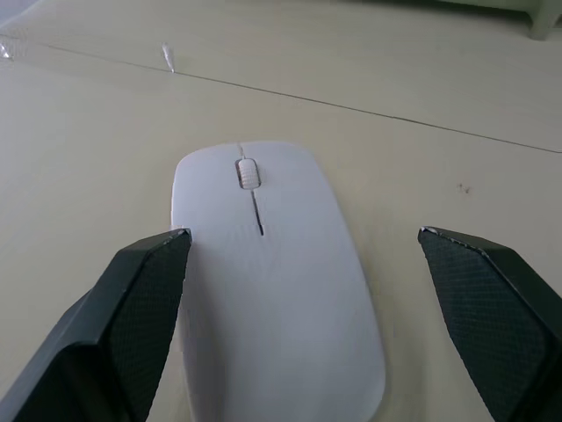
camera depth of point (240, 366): 8.4 centimetres
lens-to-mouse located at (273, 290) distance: 9.3 centimetres
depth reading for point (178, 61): 23.2 centimetres
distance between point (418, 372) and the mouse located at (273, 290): 4.9 centimetres
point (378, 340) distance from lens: 9.9 centimetres
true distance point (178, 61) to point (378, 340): 21.5 centimetres
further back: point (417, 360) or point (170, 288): point (417, 360)
